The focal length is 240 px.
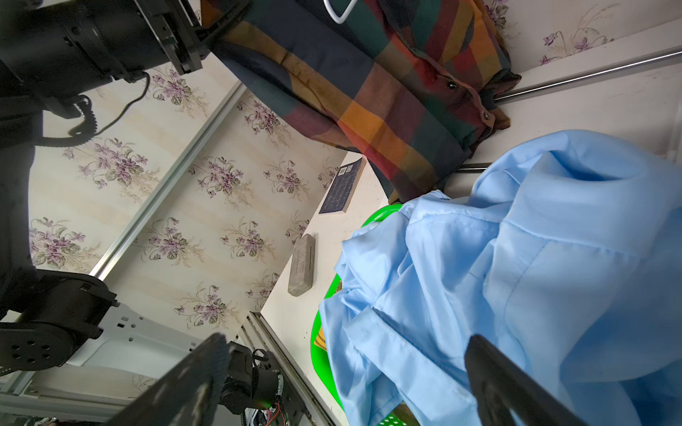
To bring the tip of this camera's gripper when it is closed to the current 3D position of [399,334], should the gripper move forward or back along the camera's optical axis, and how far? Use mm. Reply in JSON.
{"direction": "forward", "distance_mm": 126}

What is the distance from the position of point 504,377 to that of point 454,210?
0.548 ft

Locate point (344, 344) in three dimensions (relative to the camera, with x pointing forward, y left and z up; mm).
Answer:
(283, -2, -147)

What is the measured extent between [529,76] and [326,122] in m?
0.46

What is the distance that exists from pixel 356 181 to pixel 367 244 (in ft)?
1.50

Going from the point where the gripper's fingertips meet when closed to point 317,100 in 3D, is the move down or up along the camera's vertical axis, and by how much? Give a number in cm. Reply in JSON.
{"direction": "up", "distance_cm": 18.0}

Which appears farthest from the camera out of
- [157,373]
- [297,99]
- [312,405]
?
[312,405]

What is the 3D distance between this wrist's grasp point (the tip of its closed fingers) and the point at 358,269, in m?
0.18

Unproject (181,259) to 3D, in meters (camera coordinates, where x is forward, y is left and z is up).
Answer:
(0.667, 0.452, -0.124)

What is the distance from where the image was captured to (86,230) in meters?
0.56

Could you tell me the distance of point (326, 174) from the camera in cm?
91.4

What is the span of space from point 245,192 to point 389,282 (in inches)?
24.83

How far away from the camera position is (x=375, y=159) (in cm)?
35.0

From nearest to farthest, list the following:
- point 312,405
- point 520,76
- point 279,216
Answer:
point 312,405, point 520,76, point 279,216

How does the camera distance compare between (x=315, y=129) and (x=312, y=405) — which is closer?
(x=315, y=129)

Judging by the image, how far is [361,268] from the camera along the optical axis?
0.27 m

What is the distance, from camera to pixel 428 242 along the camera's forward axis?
224 mm

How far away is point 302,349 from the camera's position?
517 millimetres

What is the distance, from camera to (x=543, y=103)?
0.42 metres

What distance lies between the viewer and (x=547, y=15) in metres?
0.43

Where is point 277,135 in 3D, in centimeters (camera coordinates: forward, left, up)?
(80.1, 22.0, 23.7)

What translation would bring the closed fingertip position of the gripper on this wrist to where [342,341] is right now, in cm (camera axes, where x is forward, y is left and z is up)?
(19.0, 0.2, -9.4)

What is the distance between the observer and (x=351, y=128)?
320 millimetres

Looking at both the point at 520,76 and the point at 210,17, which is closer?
the point at 210,17

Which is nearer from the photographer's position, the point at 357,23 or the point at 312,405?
the point at 357,23

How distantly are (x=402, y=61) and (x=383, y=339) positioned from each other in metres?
0.34

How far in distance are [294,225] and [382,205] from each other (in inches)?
15.13
